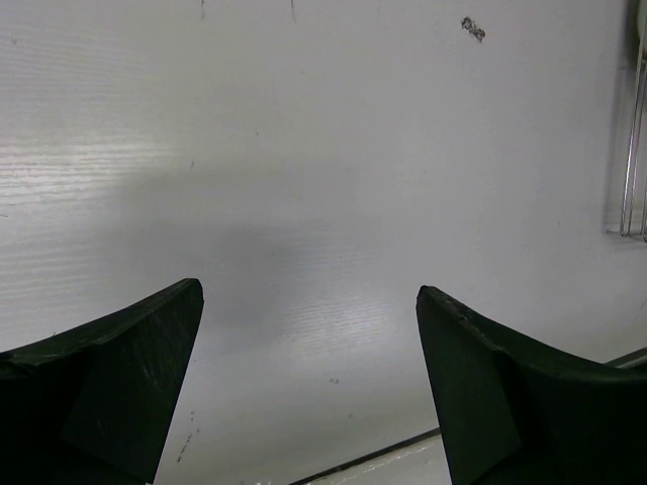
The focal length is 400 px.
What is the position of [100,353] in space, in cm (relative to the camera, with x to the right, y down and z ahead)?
(-4.7, 2.3, 8.4)

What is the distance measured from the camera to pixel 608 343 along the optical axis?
51.5 centimetres

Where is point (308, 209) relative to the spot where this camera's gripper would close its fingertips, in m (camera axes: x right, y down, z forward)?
(-0.005, -0.045, 0.161)

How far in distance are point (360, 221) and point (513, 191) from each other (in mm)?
182

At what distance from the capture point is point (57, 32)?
0.228m

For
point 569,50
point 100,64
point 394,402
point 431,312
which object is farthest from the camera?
point 569,50

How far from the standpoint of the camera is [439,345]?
12.1 cm

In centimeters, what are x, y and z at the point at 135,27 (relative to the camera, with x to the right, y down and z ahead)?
(-11.7, -13.6, 24.4)

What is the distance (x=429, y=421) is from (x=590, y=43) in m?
0.436

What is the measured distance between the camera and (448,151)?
0.361m

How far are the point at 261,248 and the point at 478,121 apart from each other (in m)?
0.238

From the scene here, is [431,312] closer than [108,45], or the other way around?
[431,312]

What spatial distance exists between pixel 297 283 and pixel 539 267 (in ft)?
0.942

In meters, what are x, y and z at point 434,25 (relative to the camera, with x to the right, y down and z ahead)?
(0.095, -0.189, 0.337)

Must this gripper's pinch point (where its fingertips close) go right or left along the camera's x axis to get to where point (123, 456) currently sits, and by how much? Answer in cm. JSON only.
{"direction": "left", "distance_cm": 4.2}

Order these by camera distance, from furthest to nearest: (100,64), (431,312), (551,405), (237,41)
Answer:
(237,41)
(100,64)
(431,312)
(551,405)

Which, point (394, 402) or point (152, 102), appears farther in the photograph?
point (394, 402)

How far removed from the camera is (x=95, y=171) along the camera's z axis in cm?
24.5

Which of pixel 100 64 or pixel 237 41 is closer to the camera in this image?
pixel 100 64

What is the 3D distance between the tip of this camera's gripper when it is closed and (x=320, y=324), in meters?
0.186

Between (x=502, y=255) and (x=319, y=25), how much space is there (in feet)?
0.922

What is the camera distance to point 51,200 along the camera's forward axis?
0.779 feet

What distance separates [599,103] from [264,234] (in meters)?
0.414

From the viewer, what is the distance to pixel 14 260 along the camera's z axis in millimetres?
234

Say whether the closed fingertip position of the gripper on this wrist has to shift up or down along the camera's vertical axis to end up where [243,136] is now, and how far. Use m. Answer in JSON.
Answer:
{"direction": "up", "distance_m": 0.094}

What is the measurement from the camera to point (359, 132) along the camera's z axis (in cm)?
32.0

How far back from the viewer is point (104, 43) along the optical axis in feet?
0.782
